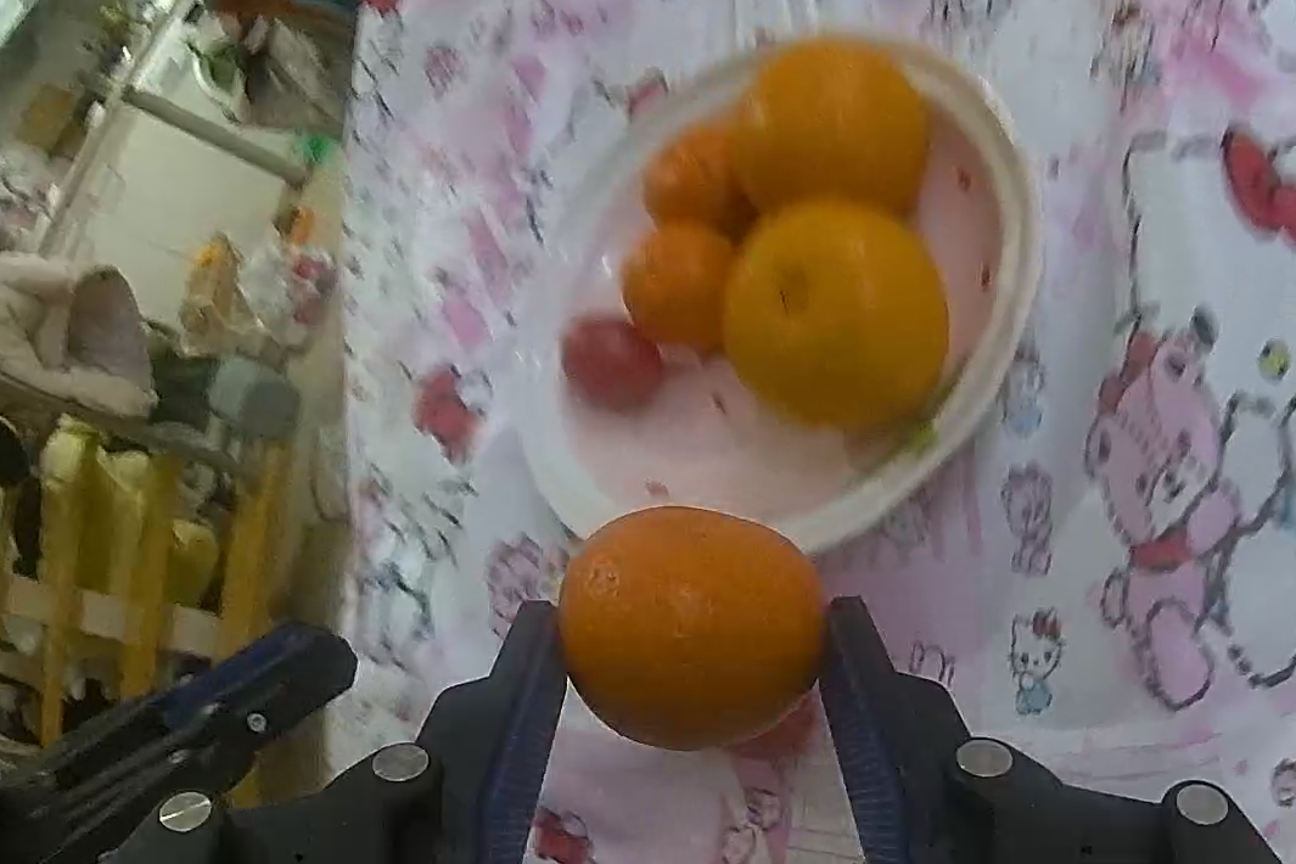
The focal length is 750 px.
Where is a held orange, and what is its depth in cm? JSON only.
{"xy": [691, 623], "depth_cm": 10.2}
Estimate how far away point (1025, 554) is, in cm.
17.2
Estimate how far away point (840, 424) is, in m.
0.189
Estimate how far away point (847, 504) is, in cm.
18.9
